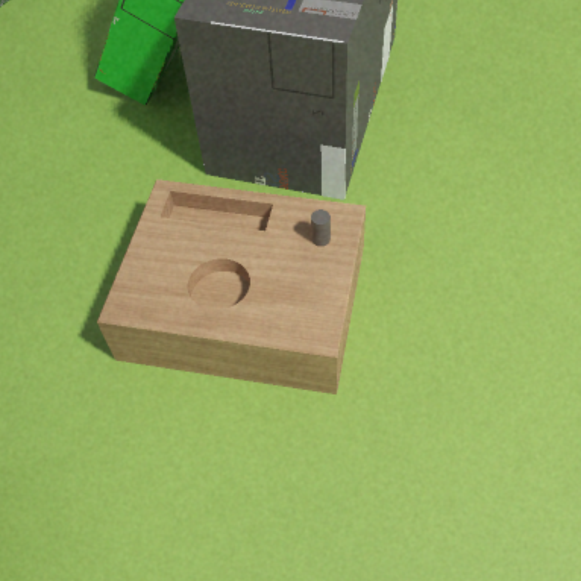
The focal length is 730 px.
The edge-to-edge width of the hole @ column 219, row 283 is 21 mm.
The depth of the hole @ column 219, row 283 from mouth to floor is 7 mm.
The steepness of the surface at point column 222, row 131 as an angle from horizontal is 90 deg.
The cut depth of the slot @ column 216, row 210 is 8 mm.
